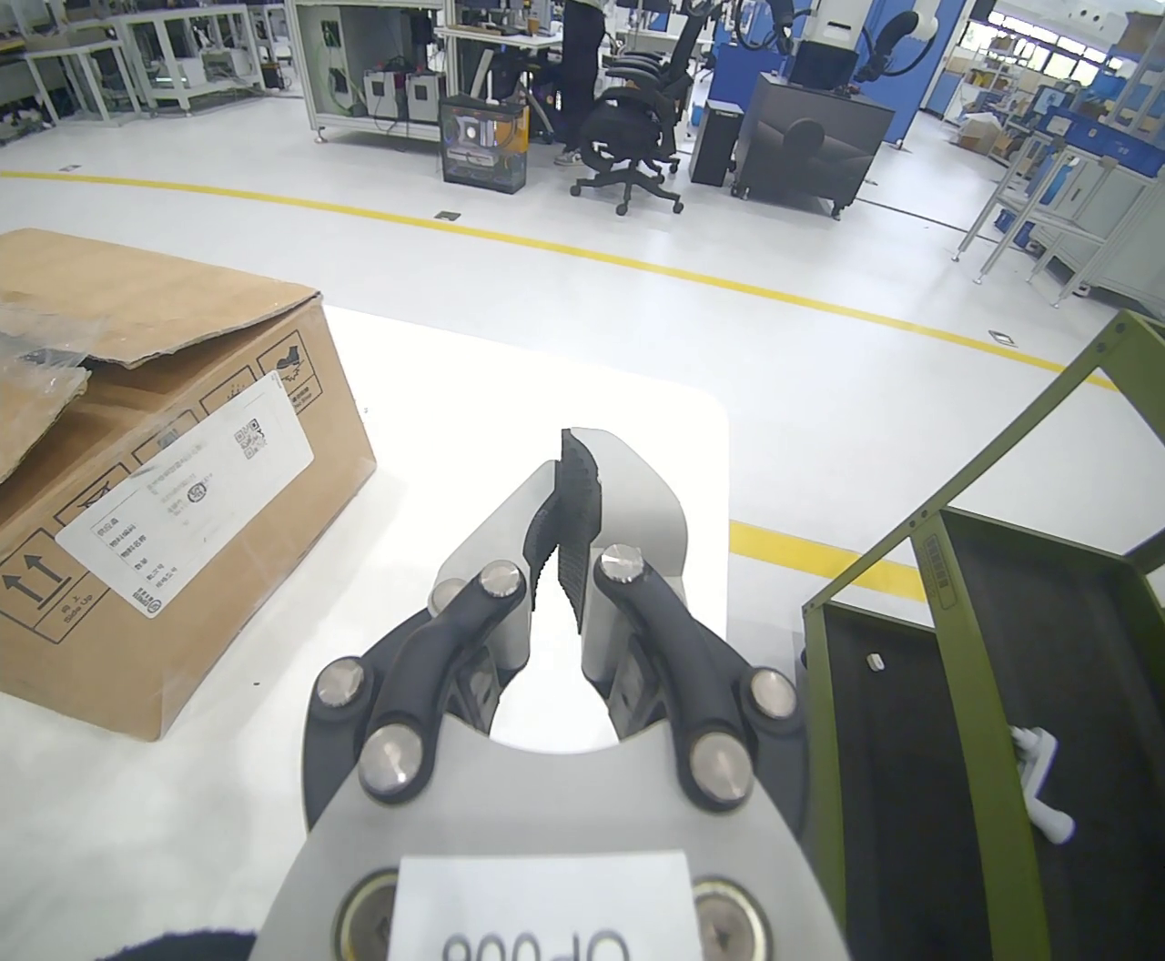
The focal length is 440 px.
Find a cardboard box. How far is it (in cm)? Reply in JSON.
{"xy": [212, 445], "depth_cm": 22.8}
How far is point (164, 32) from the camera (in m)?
3.138
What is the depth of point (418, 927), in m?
0.044
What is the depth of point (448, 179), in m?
2.589
